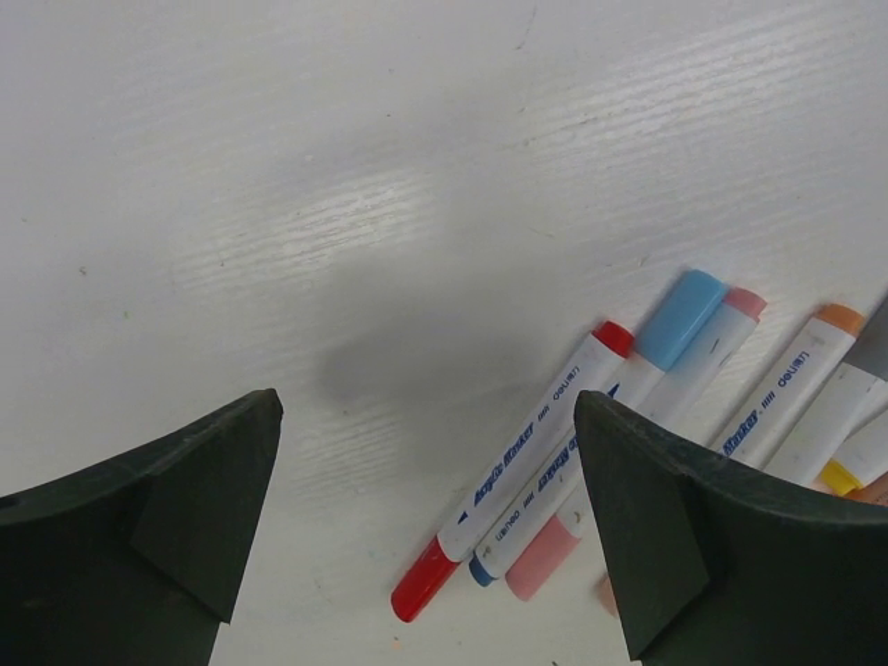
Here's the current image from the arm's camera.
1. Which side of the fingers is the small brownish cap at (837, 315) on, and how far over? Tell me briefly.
Should be 12.1 cm to the right.
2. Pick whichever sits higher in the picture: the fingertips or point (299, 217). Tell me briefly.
Point (299, 217) is higher in the picture.
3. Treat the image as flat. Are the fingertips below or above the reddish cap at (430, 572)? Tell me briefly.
In the image, the fingertips are above the reddish cap at (430, 572).
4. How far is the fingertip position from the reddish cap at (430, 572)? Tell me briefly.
Approximately 7.2 cm.
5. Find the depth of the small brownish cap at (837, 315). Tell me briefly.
15.9 cm or so.
